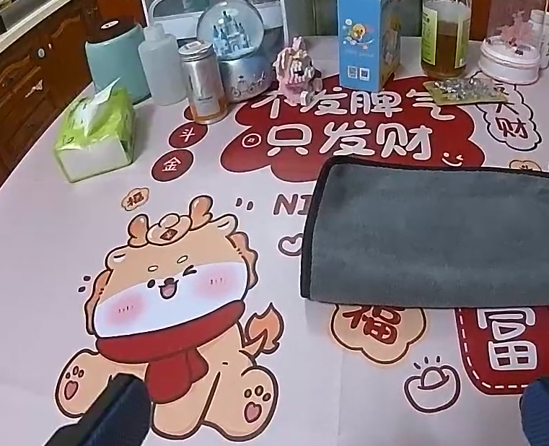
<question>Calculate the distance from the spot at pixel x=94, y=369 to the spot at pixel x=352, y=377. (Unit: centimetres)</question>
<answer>about 23.2 cm</answer>
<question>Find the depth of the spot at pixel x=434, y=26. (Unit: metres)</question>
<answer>about 0.578 m</answer>
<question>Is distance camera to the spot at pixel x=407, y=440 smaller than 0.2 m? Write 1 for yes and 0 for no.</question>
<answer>0</answer>
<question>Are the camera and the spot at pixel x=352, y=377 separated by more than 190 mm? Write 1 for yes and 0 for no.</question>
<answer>1</answer>
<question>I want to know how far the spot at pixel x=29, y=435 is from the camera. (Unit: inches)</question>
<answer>about 12.9 in</answer>
